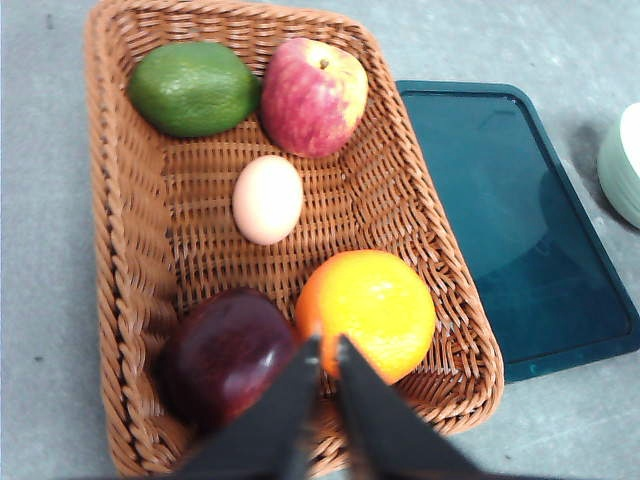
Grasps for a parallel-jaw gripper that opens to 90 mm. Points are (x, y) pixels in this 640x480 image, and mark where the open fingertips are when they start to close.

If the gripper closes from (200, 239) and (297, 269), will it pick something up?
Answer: No

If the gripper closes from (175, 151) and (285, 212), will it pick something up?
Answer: No

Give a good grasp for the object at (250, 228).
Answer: [[214, 206], [310, 216]]

